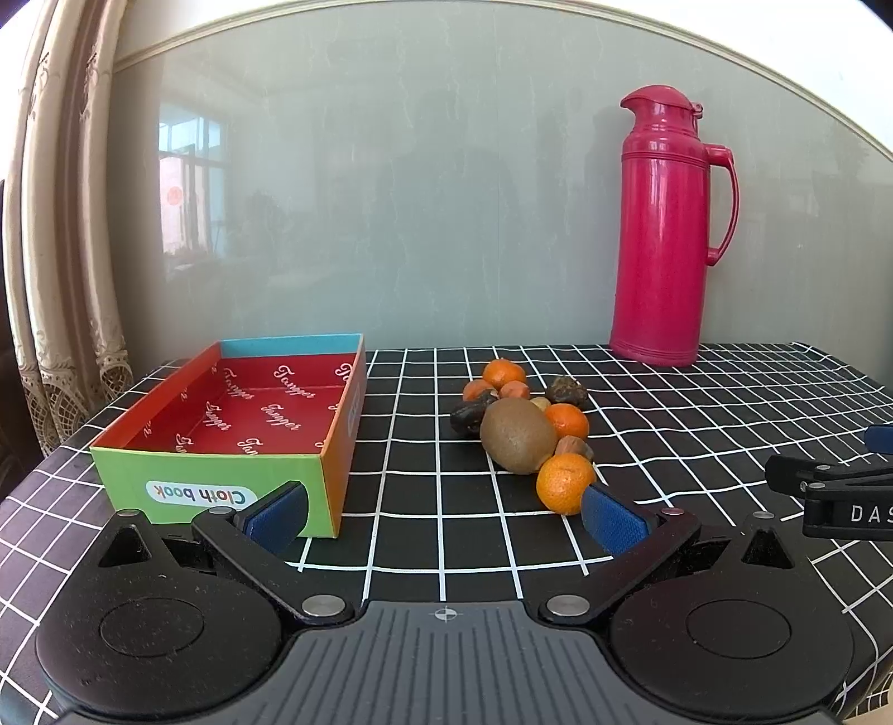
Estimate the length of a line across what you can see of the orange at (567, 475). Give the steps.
Actual size: about 3.8 cm
Edge pixels: (550, 510), (578, 454)
Size in pixels = sqrt((578 - 550)^2 + (510 - 454)^2) = 63 px
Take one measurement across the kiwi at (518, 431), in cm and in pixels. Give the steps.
Actual size: about 4.8 cm
Edge pixels: (493, 458), (540, 410)
Size in pixels = sqrt((540 - 493)^2 + (458 - 410)^2) = 67 px
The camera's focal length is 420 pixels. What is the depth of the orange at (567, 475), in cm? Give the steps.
Distance = focal length * actual size / size in pixels = 420 * 3.8 / 63 = 25.3 cm
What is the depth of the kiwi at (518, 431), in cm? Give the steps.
Distance = focal length * actual size / size in pixels = 420 * 4.8 / 67 = 30.1 cm
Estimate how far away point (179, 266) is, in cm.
54.4
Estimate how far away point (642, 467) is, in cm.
29.5
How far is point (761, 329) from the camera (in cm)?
62.2
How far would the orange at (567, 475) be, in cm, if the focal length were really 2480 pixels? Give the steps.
Distance = focal length * actual size / size in pixels = 2480 * 3.8 / 63 = 149.6 cm
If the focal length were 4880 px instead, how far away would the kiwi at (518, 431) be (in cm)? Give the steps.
Distance = focal length * actual size / size in pixels = 4880 * 4.8 / 67 = 349.6 cm
